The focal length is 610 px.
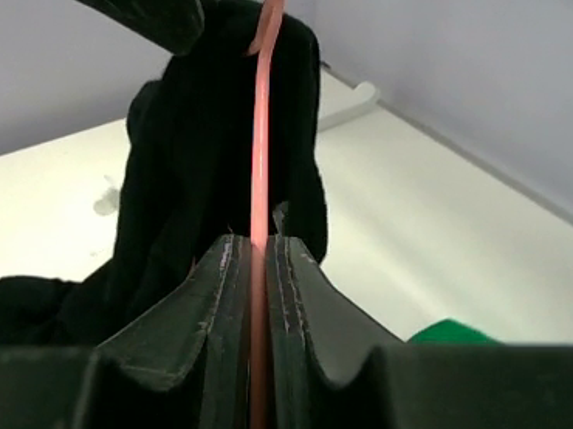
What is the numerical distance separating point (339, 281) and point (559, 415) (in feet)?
1.70

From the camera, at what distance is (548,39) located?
593 millimetres

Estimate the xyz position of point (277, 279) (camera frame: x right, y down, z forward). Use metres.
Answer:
(-0.002, 0.012, 0.114)

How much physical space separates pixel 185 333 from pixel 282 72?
0.11 m

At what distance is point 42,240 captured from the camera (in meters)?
0.58

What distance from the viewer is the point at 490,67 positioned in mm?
665

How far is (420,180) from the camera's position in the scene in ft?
2.18

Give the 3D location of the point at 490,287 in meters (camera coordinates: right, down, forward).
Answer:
(0.176, 0.062, 0.542)

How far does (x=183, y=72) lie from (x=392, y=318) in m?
0.37

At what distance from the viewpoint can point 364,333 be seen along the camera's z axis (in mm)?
86

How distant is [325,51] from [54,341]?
0.62 metres

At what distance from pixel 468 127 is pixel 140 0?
2.015 feet

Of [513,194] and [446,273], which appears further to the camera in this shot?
[513,194]

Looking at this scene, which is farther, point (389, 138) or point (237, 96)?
point (389, 138)

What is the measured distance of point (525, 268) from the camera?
561 mm

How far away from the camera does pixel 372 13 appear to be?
0.79 metres

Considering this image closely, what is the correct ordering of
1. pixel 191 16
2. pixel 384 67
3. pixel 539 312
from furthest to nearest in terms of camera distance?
pixel 384 67 → pixel 539 312 → pixel 191 16

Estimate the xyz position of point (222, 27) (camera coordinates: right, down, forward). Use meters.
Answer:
(-0.020, -0.058, 0.183)

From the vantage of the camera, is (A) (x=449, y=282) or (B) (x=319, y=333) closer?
(B) (x=319, y=333)

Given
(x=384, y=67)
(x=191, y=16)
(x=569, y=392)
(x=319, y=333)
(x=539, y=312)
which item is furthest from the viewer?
(x=384, y=67)

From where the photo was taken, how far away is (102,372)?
38 millimetres

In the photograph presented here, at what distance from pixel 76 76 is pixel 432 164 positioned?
1.439 ft

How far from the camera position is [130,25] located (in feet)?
0.56
